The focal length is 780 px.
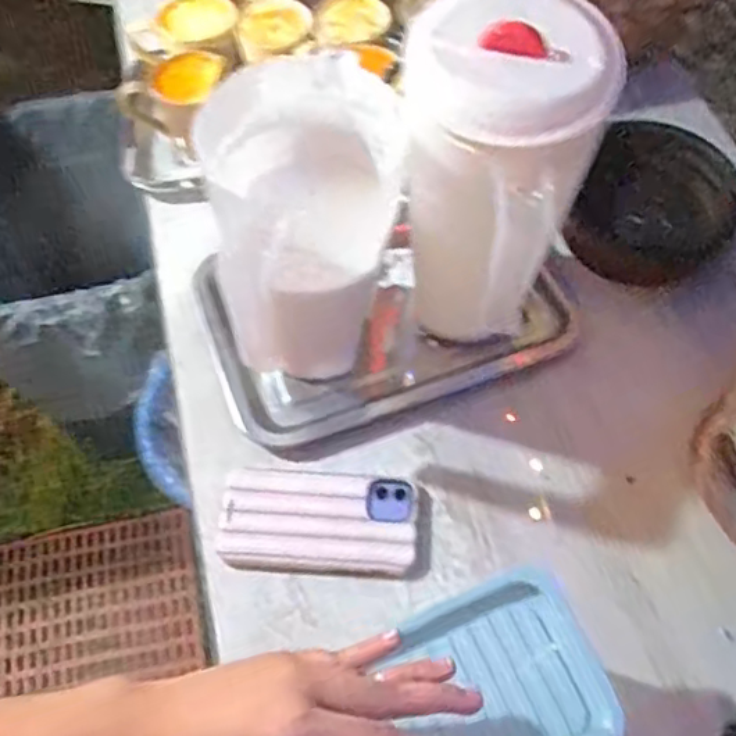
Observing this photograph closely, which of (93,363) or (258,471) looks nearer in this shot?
(258,471)

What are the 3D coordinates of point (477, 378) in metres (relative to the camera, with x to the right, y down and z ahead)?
(0.092, 0.009, 0.658)

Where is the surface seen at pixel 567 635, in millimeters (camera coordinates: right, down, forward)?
(117, 158, 462)

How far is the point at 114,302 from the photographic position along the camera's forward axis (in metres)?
1.014

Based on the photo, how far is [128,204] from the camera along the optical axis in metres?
1.184

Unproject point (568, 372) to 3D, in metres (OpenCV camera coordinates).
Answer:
(0.191, 0.005, 0.746)

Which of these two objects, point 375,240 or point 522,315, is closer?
point 375,240

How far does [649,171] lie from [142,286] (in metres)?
0.620

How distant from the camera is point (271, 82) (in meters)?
0.545

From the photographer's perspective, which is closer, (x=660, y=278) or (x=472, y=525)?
(x=472, y=525)

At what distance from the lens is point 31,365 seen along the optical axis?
1.105m

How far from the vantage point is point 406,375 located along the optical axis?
2.184 ft

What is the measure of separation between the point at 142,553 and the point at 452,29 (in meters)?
1.113

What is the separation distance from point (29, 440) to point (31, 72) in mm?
653

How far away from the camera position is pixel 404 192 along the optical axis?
0.535 metres

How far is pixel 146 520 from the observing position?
4.536ft

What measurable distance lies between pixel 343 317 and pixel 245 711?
0.917 ft

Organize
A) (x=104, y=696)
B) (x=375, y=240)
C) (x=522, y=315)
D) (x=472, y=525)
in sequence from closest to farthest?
(x=104, y=696)
(x=375, y=240)
(x=472, y=525)
(x=522, y=315)

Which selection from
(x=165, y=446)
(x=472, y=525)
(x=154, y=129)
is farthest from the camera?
(x=165, y=446)

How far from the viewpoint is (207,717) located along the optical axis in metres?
0.369

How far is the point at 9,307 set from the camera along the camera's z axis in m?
1.007

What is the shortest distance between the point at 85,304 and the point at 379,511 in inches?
23.09

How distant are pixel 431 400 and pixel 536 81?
27.5cm
